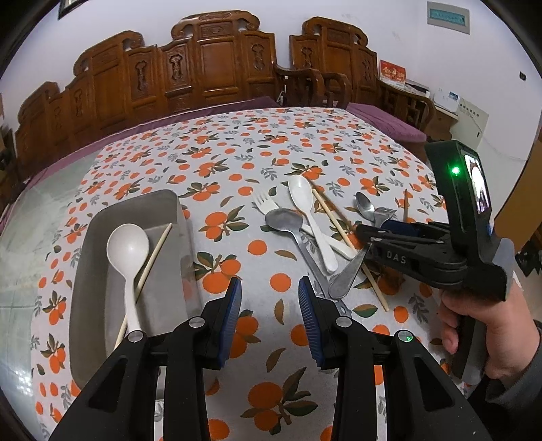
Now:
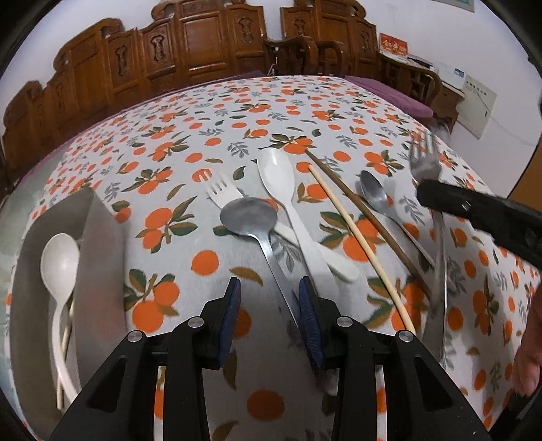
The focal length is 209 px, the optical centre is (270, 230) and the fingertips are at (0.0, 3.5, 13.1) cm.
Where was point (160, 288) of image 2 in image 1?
[225, 264]
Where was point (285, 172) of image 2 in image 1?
[306, 192]
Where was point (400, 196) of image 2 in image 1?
[384, 209]
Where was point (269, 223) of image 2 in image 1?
[298, 224]
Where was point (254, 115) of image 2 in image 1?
[276, 146]
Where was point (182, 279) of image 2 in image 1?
[242, 257]
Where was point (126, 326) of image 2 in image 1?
[198, 289]
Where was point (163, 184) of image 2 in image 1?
[215, 195]
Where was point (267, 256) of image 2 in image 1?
[298, 243]
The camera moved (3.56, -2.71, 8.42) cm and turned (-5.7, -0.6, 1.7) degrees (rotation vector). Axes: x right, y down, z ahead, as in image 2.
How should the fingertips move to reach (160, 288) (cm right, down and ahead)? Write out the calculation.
In image 1: (225, 264)
Lens distortion: too large to triangulate
Estimated depth ≈ 13.2 cm
Right of the camera ≈ -8.0 cm
Down from the camera ≈ 4.2 cm
Offset = (right, down, depth) - fingertips = (-8.0, 4.2, 13.2) - (0.0, 3.5, 13.1) = (-8.0, 0.7, 0.1) cm
Would closing now pinch that exact spot? no
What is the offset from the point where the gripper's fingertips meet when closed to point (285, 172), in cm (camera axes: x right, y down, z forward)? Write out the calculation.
In image 1: (306, 192)
Lens distortion: small
With the camera's turn undone = (306, 192) rotated by (5.7, 0.6, -1.7) degrees = (308, 169)
Disparity in x = 308 - 285 = 23 px
Pixels from centre = 308 - 270 = 38 px
Depth = (focal length * move right - pixels from centre * move ahead) / disparity = (209 * 3.56 - 38 * 8.42) / 23 = (744.04 - 319.96) / 23 = 424.08 / 23 = 18.4 cm
Right of the camera ≈ 1.4 cm
Down from the camera ≈ -5.3 cm
Offset = (right, down, depth) - fingertips = (1.4, -5.3, 18.4) - (0.0, 3.5, 13.1) = (1.4, -8.8, 5.3) cm
Would closing now pinch that exact spot? no
